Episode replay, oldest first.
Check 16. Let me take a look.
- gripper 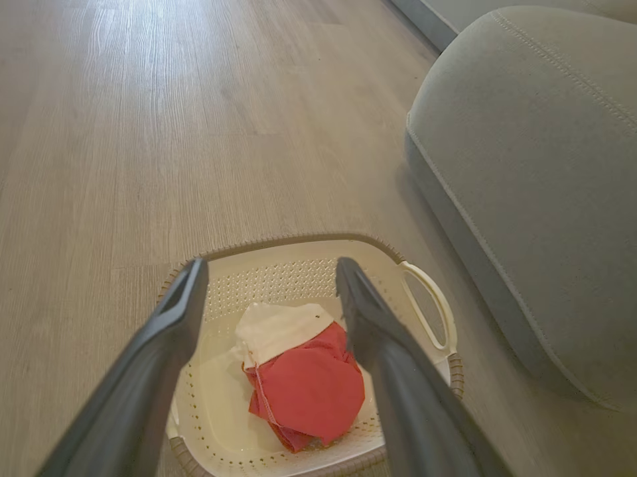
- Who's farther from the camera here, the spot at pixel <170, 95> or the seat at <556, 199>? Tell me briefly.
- My answer is the spot at pixel <170, 95>.
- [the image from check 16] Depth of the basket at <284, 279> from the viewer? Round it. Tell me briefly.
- It's roughly 44 cm from the lens.
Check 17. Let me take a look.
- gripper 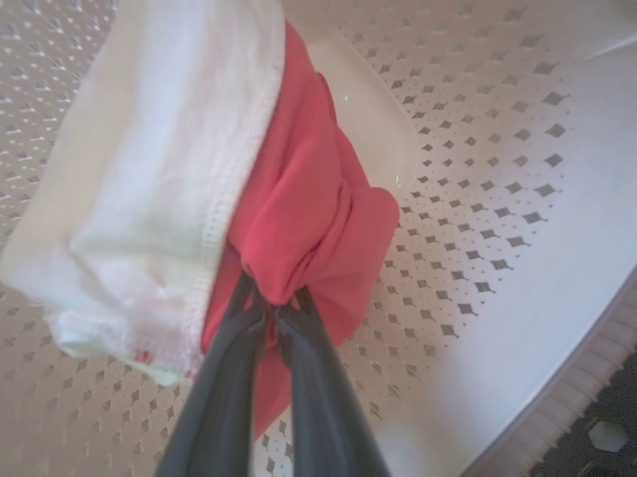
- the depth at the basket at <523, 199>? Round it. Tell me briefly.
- Roughly 16 cm.
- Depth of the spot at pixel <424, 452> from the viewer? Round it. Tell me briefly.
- Somewhere near 14 cm.
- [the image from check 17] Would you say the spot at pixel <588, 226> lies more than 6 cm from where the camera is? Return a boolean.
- true
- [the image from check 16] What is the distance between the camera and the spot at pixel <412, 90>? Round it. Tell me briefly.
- It's roughly 99 cm from the lens.
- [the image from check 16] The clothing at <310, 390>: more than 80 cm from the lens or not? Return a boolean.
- false
